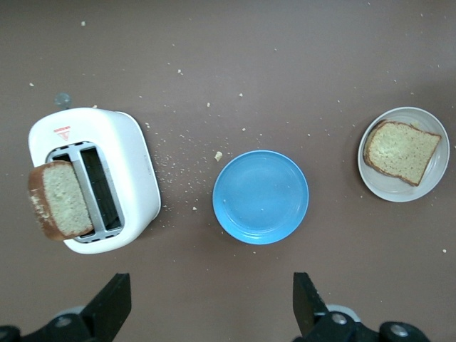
In the image from the wrist camera, what shift lines the gripper up on the toast slice seen at (54, 189) in cm? Roughly is fine. -> 22 cm left and 3 cm up.
How far does the arm still need to advance before the fingertips are even with the blue plate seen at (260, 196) in cm? Roughly is fine. -> The blue plate is 42 cm ahead.
Lateral shift needed to align the end effector with the blue plate in cm? Roughly is fine. -> It's 7 cm right.
Give the distance from the end effector fingertips to the toaster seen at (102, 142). [cm] Roughly is fine. -> roughly 31 cm
